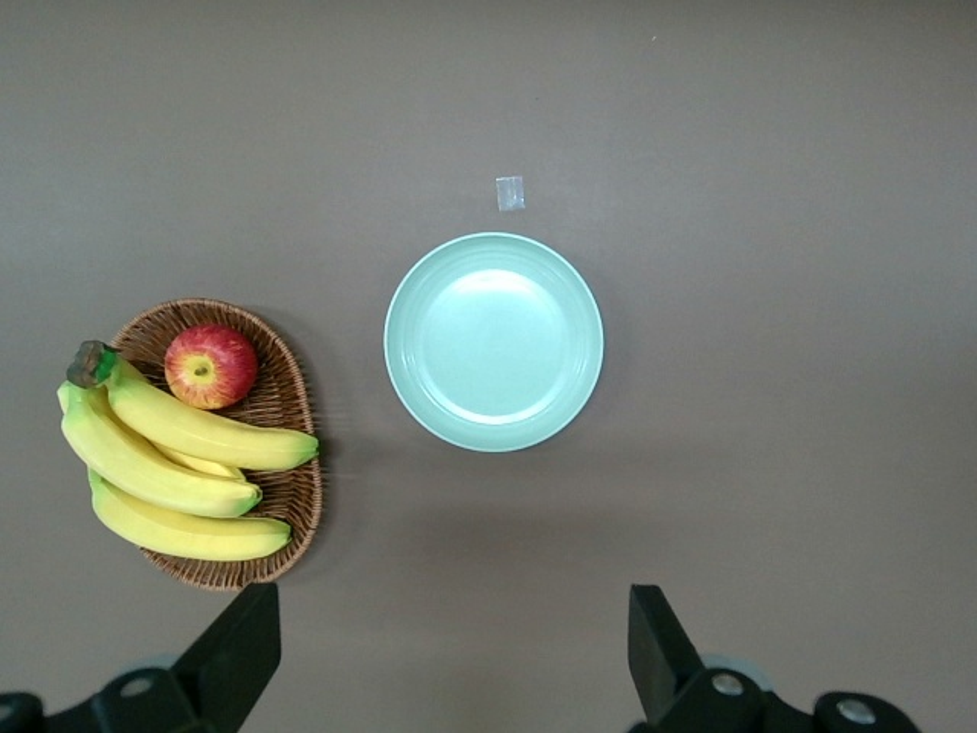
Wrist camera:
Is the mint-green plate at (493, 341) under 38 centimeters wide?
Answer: Yes
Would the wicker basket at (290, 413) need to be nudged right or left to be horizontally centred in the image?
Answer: Right
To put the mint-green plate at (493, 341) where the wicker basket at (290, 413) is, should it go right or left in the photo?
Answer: Left
